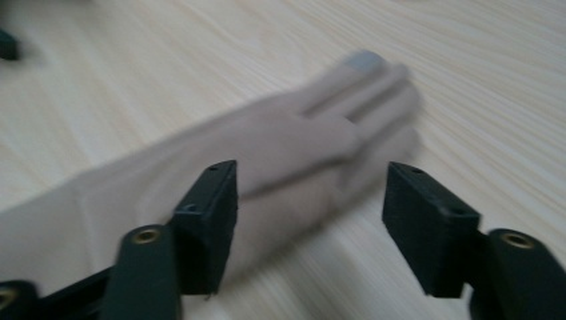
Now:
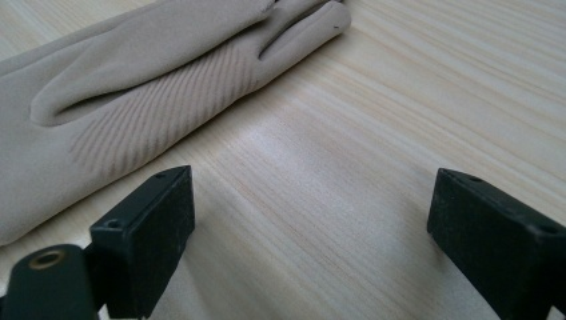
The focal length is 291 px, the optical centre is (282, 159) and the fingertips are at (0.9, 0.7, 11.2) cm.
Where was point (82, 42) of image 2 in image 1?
[179, 144]
